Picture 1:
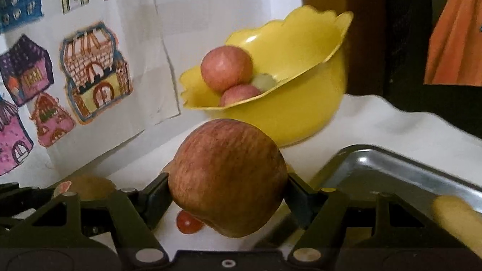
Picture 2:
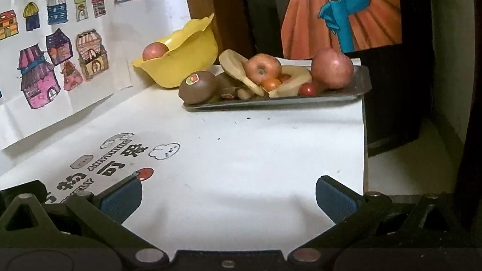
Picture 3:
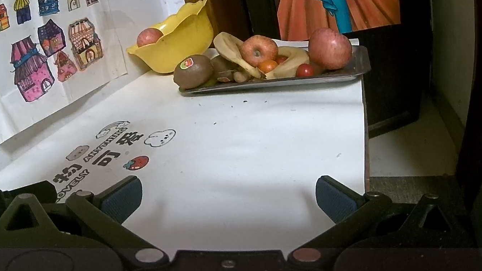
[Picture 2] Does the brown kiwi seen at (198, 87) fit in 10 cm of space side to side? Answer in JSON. {"estimate": true}
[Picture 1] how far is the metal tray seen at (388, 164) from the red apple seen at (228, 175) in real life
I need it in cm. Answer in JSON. {"estimate_cm": 21.8}
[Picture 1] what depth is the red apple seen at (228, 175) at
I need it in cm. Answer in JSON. {"estimate_cm": 10.6}
